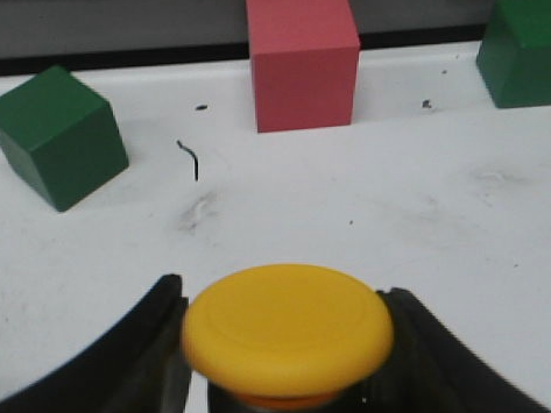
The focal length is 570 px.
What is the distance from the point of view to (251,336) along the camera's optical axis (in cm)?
9.7

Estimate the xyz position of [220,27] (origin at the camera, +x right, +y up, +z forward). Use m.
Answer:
(-0.036, 0.119, 0.378)

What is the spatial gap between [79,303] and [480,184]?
225 millimetres

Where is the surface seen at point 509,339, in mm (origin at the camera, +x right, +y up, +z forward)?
(110, -62, 268)

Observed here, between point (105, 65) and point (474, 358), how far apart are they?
36.3 cm

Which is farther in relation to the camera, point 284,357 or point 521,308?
point 521,308

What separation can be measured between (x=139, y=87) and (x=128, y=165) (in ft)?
0.225

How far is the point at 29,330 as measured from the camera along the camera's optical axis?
10.87 inches

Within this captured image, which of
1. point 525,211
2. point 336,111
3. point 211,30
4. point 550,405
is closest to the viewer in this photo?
point 550,405

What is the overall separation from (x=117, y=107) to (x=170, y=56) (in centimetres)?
5.6

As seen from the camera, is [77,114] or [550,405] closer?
[550,405]

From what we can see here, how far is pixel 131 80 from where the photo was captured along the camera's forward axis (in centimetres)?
38.2

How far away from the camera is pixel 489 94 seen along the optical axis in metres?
0.370

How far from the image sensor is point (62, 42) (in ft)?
1.240

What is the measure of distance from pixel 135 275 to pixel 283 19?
0.532 ft

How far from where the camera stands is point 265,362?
0.092 m

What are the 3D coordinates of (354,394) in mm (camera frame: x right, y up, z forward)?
(14, -34, 103)

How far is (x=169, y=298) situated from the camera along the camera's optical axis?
0.356ft

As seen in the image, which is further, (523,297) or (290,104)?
(290,104)

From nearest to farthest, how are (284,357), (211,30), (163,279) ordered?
(284,357) → (163,279) → (211,30)

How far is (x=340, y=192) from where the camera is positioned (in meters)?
0.324

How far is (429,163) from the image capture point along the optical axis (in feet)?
1.102

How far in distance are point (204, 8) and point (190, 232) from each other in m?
0.151
